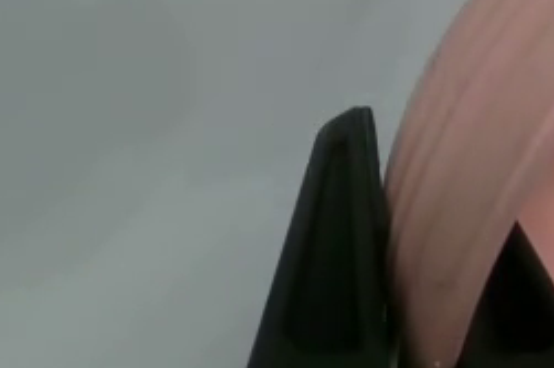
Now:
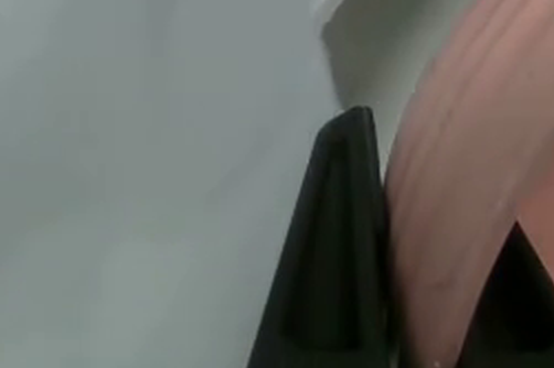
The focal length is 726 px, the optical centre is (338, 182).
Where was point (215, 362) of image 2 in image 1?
[249, 311]
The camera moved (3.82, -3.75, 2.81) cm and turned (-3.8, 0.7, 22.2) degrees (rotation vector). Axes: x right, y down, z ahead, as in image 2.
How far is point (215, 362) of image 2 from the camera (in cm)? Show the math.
Same point in image 1: (249, 311)
Lens distortion: small
With the camera's turn undone = (249, 311) rotated by (3.8, -0.7, -22.2) degrees = (287, 289)
Parallax in y = 289 - 362 = -73 px
Pixels from centre = 289 - 182 = 107 px
Depth = (focal length · move down - pixels from centre · move ahead) / parallax = (726 · (-3.75) - 107 · 2.81) / (-73) = (-2722.5 - 300.67) / (-73) = -3023.17 / (-73) = 41.4 cm
